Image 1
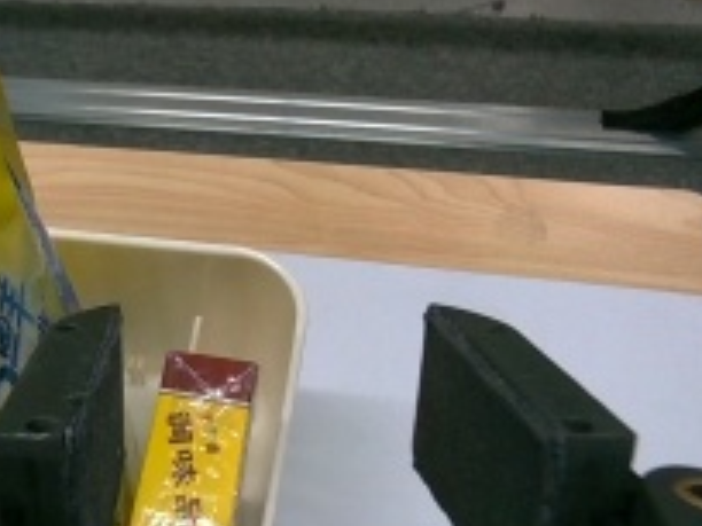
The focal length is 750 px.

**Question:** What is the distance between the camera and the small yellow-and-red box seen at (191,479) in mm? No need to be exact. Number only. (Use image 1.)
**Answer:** 163

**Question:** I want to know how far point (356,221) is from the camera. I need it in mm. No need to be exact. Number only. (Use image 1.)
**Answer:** 386

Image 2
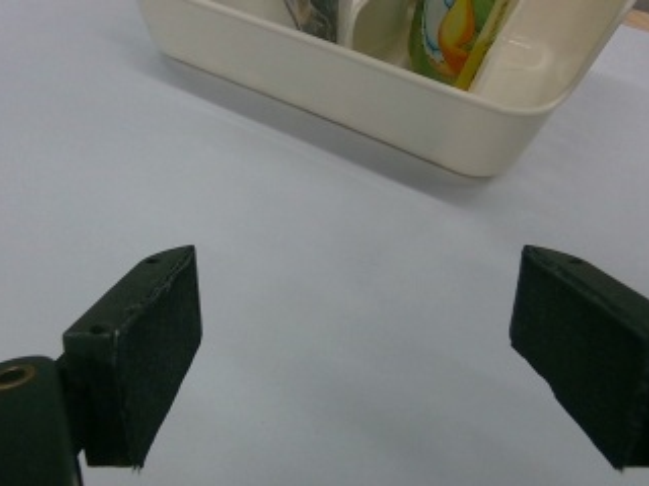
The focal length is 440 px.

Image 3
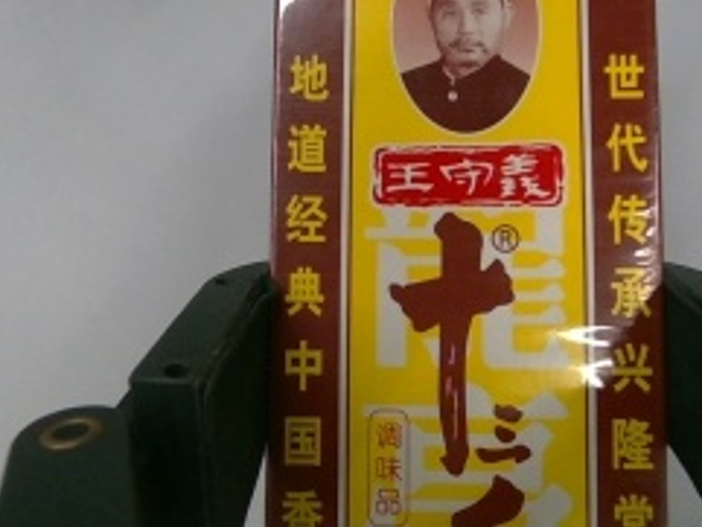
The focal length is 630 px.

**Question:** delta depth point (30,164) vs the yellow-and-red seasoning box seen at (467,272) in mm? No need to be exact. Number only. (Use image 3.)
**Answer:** 122

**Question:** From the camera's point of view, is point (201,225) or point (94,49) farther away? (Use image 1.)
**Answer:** point (94,49)

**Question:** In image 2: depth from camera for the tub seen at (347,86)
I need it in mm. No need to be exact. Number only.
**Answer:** 195

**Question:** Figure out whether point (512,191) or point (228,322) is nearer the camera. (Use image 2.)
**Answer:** point (228,322)

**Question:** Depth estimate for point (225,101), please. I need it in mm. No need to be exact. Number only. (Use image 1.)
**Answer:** 1217

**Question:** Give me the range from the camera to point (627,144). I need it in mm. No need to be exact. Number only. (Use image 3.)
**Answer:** 81

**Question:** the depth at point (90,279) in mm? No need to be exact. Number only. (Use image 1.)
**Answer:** 247

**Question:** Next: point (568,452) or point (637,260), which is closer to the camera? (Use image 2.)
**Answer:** point (568,452)

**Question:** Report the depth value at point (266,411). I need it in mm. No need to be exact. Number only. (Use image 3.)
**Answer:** 84

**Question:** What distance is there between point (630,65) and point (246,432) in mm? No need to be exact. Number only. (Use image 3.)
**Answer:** 69

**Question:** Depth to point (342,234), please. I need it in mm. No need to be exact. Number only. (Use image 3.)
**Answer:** 85

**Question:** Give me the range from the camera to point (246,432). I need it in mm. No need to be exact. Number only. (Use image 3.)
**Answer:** 77

